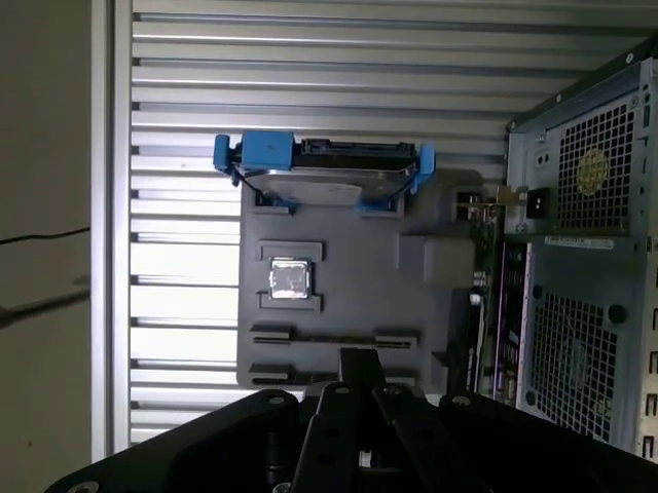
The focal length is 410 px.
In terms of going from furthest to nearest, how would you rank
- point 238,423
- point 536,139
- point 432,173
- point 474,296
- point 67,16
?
point 67,16, point 536,139, point 474,296, point 432,173, point 238,423

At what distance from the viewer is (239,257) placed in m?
0.370

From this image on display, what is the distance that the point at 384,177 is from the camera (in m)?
0.221

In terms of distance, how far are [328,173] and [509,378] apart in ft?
0.800

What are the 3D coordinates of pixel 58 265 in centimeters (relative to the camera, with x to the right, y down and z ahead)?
(-79.1, 4.1, 117.1)

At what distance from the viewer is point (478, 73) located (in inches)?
14.35

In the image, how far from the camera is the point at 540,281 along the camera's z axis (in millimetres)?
300

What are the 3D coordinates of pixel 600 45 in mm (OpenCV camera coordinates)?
(245, -186, 364)

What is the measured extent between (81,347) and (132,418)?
3.156ft

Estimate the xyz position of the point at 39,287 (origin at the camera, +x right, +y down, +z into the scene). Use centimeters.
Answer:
(-84.7, 10.4, 117.2)

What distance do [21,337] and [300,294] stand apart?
1.216 m

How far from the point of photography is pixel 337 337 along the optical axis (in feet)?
1.200

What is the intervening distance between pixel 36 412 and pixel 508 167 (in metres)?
1.424

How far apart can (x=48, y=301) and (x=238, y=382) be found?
14.75 inches

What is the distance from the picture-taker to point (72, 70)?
1147 mm

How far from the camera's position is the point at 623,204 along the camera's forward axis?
236 mm

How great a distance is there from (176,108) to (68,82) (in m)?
1.056

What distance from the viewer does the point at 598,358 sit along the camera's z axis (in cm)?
23.4

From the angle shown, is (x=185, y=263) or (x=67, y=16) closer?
(x=185, y=263)

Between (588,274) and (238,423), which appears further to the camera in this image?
(588,274)

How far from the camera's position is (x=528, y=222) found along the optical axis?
0.348 metres

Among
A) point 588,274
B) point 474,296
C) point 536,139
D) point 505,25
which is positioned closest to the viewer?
point 588,274

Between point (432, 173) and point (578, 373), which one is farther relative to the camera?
point (578, 373)
